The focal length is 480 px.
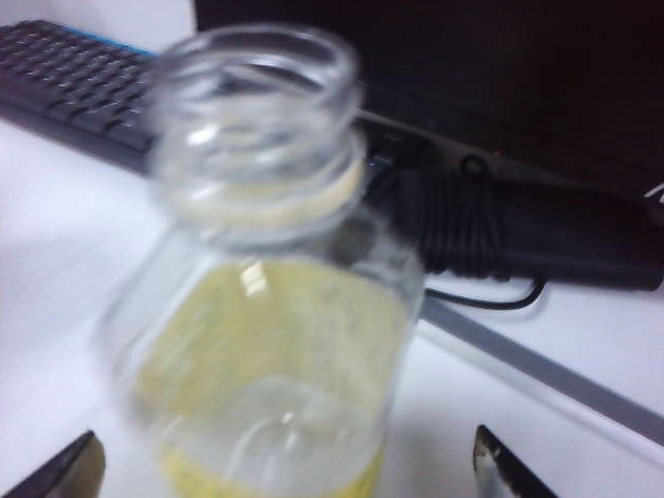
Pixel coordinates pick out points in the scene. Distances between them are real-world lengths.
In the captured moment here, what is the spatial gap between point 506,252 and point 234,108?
0.596ft

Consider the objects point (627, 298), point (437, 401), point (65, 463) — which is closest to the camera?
point (65, 463)

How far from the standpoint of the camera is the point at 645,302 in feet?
0.876

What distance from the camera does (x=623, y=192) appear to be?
8.01 inches

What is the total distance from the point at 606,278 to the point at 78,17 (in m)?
0.536

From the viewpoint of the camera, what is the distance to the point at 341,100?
0.265 meters

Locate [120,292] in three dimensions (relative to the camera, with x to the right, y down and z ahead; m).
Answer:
(-0.113, 0.023, 0.258)

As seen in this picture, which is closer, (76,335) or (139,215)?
(76,335)

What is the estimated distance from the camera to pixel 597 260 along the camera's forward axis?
0.825 feet

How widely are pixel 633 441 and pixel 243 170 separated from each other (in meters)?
0.243

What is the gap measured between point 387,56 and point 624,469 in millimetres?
211

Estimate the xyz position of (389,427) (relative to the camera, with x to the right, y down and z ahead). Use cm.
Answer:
(2.5, 7.6, 20.5)

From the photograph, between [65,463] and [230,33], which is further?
[230,33]

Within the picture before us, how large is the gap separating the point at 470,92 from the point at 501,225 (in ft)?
0.254

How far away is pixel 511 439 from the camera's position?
8.11 inches

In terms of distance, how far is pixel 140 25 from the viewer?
1.477 feet

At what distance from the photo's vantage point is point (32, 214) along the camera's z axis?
303mm

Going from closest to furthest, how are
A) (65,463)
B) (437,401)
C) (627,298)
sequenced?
(65,463), (437,401), (627,298)

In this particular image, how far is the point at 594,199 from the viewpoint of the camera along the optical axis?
0.272 metres

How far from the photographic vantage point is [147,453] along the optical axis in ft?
0.638

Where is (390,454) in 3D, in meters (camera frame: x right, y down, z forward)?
(0.024, 0.085, 0.199)

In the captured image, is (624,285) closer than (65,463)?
No

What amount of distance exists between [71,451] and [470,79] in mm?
202
